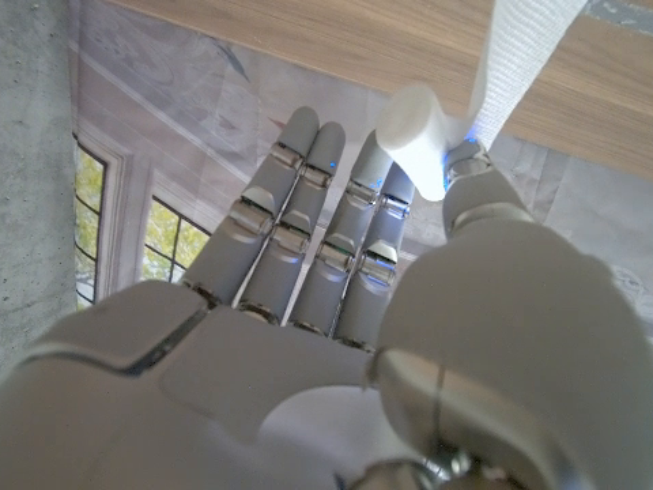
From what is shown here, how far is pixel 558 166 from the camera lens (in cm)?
46.4

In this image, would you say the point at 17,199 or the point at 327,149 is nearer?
the point at 327,149

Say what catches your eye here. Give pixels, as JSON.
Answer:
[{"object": "strip", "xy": [520, 49]}]

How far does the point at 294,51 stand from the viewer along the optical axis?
398 mm

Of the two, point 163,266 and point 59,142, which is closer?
point 163,266

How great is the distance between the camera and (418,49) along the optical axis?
305 mm

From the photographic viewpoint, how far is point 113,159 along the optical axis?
474 mm

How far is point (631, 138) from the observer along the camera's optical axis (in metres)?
0.35

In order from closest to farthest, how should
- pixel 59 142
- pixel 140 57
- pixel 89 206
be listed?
1. pixel 140 57
2. pixel 89 206
3. pixel 59 142

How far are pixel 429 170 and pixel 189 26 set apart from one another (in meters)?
0.46

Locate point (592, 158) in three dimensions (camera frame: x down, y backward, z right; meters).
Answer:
(-0.115, -0.447, 0.384)

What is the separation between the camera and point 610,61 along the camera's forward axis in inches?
9.42

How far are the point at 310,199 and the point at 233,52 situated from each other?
1.377 feet

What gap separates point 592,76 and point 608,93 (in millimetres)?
33

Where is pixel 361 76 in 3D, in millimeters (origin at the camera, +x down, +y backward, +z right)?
(-206, -411, 46)

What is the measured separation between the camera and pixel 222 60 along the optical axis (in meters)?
0.44

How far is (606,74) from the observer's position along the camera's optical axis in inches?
9.98

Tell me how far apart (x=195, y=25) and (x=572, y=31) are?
0.42m
